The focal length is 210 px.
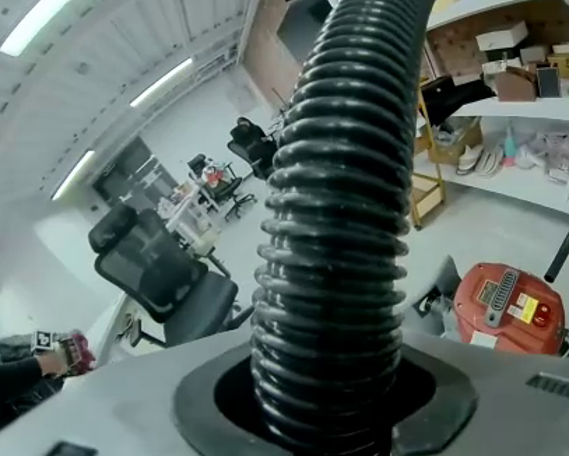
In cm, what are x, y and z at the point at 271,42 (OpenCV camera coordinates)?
(-28.7, -274.6, 255.7)

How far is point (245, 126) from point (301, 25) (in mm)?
1498

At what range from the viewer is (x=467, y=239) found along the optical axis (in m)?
0.837

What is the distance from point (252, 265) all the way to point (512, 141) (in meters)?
2.162

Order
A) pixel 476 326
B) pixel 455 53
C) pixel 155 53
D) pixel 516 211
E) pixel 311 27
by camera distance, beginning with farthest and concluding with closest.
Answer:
pixel 155 53 → pixel 311 27 → pixel 455 53 → pixel 516 211 → pixel 476 326

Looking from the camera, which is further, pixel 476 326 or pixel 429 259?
pixel 429 259

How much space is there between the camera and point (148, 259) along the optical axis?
4.006ft

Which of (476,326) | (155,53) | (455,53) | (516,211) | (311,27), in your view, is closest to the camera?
(476,326)

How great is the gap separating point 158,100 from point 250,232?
326.5 centimetres

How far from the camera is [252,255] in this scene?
2.165 metres

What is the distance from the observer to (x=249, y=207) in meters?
3.383

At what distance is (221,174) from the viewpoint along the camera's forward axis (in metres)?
3.280

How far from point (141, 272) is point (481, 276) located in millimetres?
1572

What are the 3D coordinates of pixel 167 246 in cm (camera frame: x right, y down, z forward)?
(-73.5, 12.0, 127.5)

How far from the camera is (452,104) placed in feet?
2.224

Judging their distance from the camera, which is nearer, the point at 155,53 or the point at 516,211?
the point at 516,211

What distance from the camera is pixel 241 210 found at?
3.525m

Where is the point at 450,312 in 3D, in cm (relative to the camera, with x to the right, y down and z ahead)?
(39.6, 21.5, 40.3)

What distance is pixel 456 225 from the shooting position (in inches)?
36.73

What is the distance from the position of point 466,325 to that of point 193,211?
11.329 feet

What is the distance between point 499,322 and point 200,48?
169.54 inches

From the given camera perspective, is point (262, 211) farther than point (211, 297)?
Yes

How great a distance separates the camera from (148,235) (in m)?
1.232
